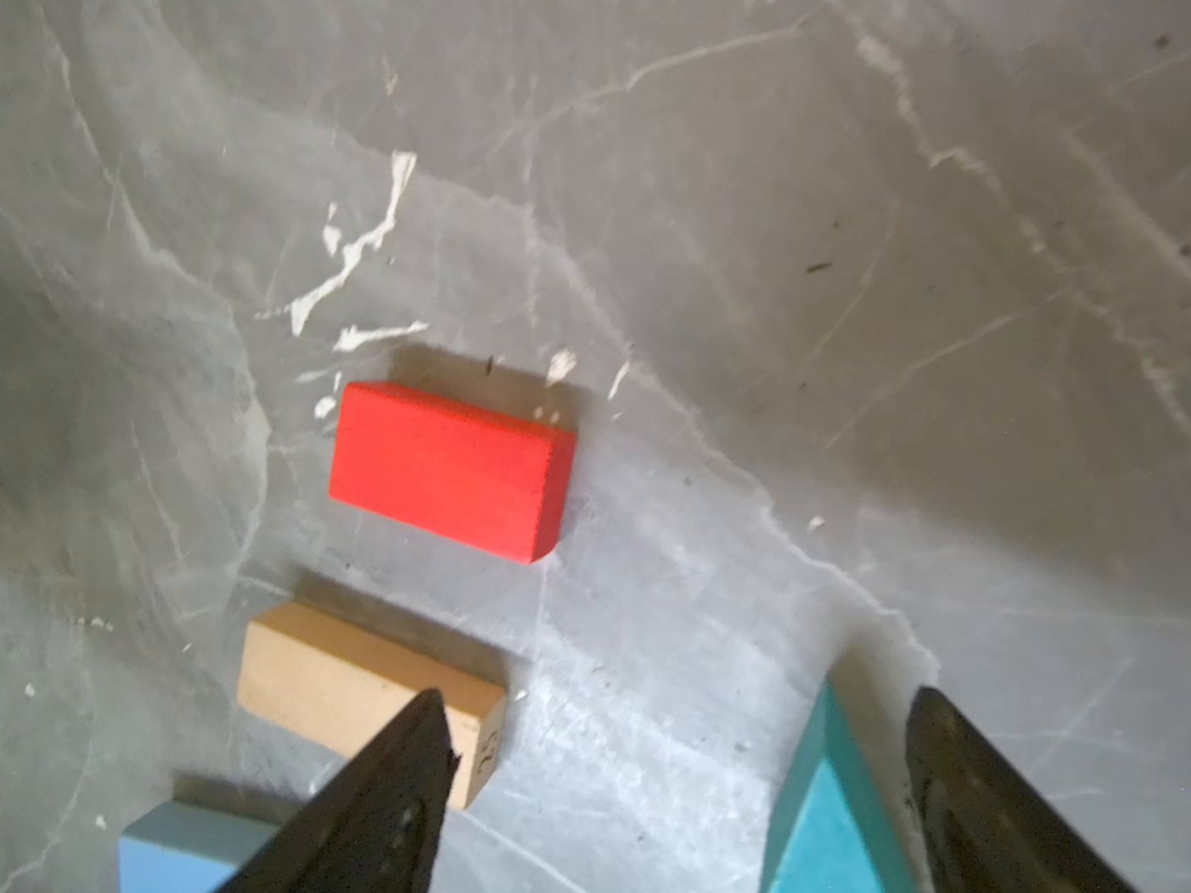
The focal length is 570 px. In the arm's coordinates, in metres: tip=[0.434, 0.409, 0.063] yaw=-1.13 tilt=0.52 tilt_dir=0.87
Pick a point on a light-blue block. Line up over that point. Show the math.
Light-blue block: pixel (811, 834)
Going straight down, the gripper lands at: (704, 610)
Error right in the image ≈ 0.026 m
Error up in the image ≈ -0.041 m
Image right, in the arm's axes = (cos(yaw), sin(yaw)) = (cos(-1.13), sin(-1.13)) = (0.427, -0.904)
Image up, in the arm's axes = (-sin(yaw), cos(yaw)) = (0.904, 0.427)
Move = error right × image right + error up × image up = 0.026 × (0.427, -0.904) + (-0.041) × (0.904, 0.427) = (-0.026, -0.041) m
Goal = tip + move = (0.434, 0.409) + (-0.026, -0.041) = (0.408, 0.368) m
Distance to move = √((-0.026)² + (-0.041)²) = 0.049 m
Lined up before moving (within 0.02 m)? 0.049 ≥ 0.02, so no
